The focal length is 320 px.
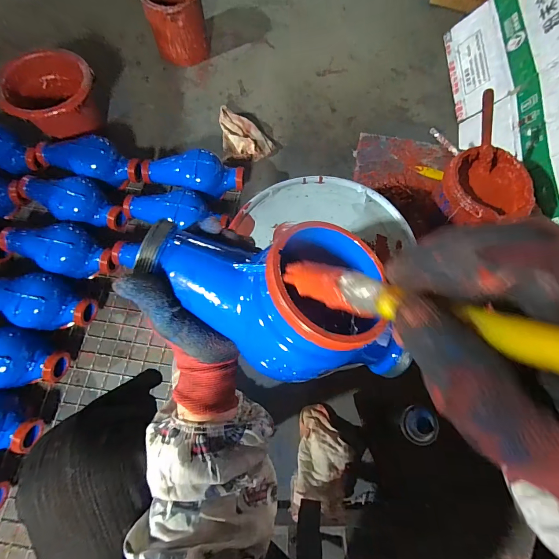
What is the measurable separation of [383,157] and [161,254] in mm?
615

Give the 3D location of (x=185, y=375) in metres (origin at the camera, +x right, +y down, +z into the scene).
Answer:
(-0.081, 0.081, 0.282)

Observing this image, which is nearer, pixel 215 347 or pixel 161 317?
pixel 161 317

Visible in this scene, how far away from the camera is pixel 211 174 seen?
2.522 ft

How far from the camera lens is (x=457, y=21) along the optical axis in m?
0.99

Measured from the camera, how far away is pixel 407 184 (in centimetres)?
67.0

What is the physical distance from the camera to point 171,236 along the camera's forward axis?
9.53 inches

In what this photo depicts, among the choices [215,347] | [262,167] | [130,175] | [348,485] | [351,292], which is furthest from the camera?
[262,167]

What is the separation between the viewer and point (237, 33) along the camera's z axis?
3.352 ft

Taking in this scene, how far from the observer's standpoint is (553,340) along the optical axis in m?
0.09

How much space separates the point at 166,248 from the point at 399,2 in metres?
1.31

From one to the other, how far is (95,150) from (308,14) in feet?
2.75

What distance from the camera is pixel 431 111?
0.93 m

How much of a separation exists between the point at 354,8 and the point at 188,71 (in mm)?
596

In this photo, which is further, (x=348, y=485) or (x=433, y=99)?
(x=433, y=99)

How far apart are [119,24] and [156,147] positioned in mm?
478

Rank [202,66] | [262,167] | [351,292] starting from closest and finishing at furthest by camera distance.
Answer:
[351,292] < [262,167] < [202,66]

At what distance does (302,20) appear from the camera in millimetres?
1028

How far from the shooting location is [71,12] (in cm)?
102.3

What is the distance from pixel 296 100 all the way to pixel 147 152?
0.47 metres

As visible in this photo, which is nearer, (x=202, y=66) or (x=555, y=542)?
(x=555, y=542)

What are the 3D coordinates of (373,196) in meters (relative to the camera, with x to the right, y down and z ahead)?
(0.147, -0.132, 0.494)

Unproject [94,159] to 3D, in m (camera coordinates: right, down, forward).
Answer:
(-0.446, -0.293, 0.773)
